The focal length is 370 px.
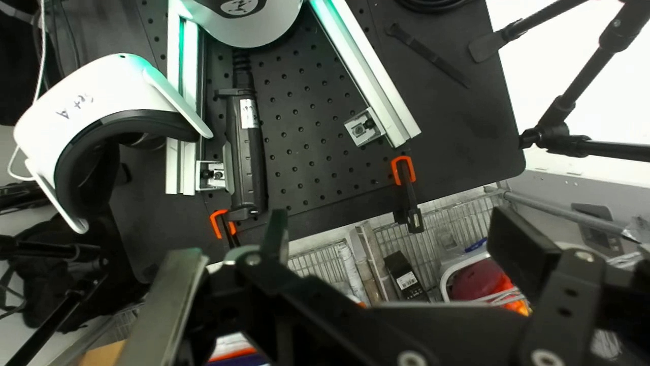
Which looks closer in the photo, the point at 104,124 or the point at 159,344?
the point at 159,344

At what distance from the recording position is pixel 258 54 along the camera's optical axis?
51.8cm

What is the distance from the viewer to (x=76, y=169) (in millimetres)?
394

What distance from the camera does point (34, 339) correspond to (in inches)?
15.53

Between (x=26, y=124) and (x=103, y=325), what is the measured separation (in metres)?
1.06

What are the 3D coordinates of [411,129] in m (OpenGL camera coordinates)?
(0.112, 0.068, -0.480)

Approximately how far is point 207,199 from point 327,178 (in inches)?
6.97

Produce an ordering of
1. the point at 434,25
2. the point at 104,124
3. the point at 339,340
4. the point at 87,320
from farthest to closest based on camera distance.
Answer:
1. the point at 87,320
2. the point at 434,25
3. the point at 104,124
4. the point at 339,340

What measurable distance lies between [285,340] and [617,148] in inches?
15.85

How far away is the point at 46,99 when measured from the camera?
15.03 inches

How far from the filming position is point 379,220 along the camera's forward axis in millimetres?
1256

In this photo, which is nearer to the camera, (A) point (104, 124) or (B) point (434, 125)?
(A) point (104, 124)

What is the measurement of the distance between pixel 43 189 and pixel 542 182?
3.409ft

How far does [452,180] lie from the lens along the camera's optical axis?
536 mm

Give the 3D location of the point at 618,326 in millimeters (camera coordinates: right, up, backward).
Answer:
(90, -44, -114)

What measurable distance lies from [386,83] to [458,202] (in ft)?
2.85

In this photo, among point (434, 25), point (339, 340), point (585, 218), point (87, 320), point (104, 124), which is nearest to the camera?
point (339, 340)

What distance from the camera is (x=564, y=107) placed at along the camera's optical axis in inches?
16.82

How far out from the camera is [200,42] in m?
0.49

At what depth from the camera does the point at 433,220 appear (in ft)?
4.02

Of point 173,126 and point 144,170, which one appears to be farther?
point 144,170

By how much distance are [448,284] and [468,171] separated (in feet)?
2.13

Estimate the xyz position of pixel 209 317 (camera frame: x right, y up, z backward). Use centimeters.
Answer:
(-3.4, -4.0, -11.2)
